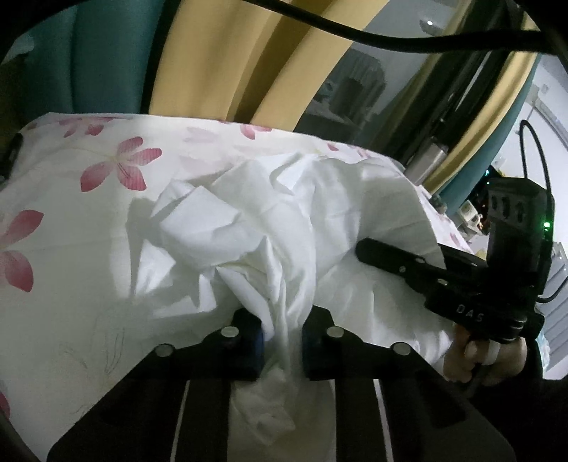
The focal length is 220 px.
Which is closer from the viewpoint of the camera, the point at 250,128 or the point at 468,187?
the point at 250,128

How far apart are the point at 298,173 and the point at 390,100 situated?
105.3 centimetres

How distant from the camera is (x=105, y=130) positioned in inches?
7.40

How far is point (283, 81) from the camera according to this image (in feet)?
0.94

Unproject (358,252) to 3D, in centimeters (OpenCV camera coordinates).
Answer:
(5.5, 1.4, 15.2)

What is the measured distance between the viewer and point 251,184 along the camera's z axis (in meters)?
0.13

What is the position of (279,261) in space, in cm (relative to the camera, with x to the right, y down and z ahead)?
(-0.1, 1.4, 11.0)

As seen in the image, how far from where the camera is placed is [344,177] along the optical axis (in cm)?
15.2

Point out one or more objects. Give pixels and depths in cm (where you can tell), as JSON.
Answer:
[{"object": "flowered bedsheet", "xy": [71, 199]}, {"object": "white garment", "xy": [284, 227], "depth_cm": 12.1}]

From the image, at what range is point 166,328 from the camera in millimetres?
112

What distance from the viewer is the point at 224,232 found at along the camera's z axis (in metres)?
0.11

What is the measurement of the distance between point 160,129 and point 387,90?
982 mm

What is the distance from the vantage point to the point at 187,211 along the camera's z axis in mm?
110

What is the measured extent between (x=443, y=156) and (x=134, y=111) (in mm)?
728

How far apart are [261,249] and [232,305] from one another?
40mm

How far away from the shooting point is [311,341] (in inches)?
3.11

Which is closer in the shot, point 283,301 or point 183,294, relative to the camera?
point 283,301

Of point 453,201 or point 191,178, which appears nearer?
point 191,178
